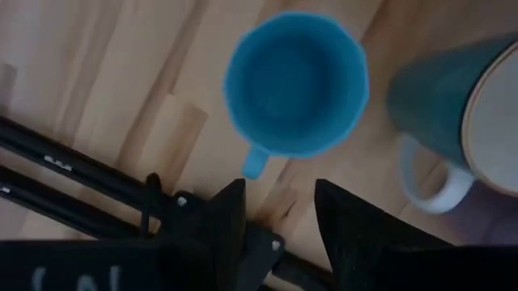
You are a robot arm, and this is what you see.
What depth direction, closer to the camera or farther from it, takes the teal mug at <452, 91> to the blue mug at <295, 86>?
Farther.
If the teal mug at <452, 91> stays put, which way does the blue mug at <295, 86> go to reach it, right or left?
Right.
